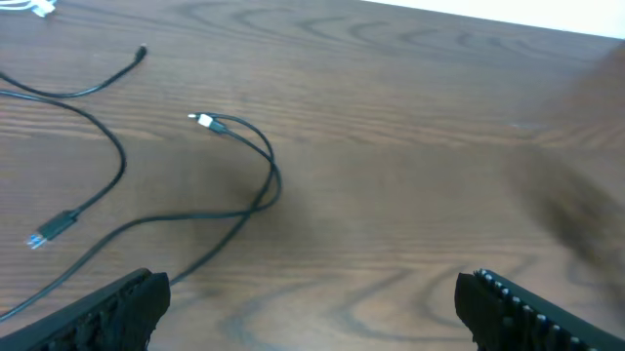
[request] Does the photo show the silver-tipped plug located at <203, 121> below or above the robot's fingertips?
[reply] Above.
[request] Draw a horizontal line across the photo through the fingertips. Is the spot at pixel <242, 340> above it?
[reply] No.
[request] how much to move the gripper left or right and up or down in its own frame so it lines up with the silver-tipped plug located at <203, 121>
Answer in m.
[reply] 0.138 m to the left and 0.040 m down.
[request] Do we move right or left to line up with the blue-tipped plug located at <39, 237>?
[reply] Left.
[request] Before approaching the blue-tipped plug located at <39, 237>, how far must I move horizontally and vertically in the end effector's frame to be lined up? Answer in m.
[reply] 0.262 m to the left and 0.112 m down.
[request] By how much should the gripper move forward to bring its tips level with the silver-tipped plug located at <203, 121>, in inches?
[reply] 12.3 in.
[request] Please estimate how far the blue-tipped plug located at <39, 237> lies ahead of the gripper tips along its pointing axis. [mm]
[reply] 171 mm.
